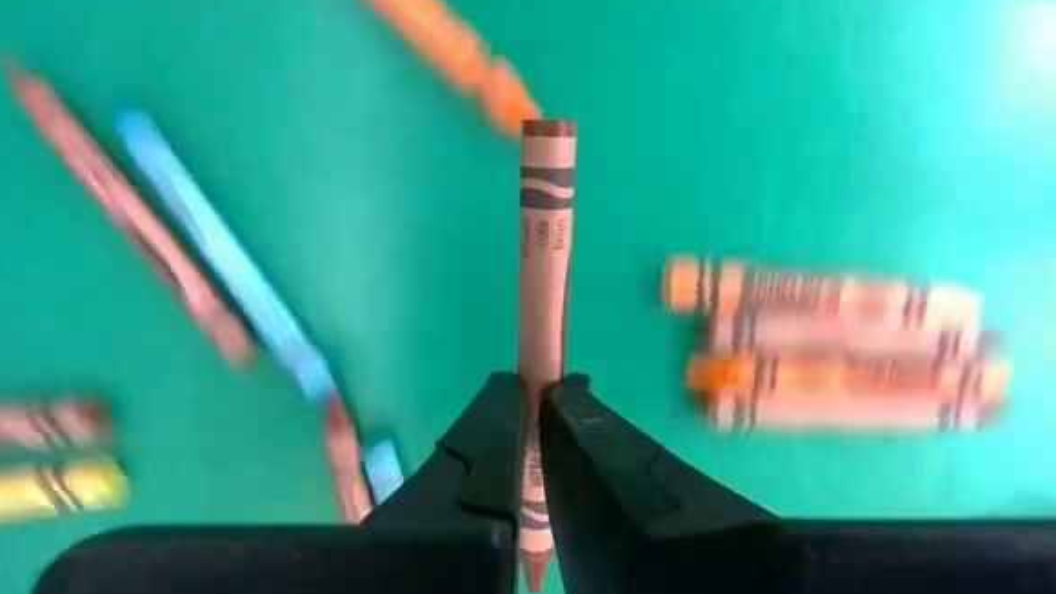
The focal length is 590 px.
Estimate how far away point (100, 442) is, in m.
0.156
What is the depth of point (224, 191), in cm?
15.9
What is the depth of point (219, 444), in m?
0.159
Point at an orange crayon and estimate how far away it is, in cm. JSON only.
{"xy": [731, 287], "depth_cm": 16.5}
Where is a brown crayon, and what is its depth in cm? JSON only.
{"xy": [549, 135], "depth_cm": 9.4}
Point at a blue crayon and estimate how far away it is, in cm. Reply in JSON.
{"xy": [278, 327], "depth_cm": 15.3}
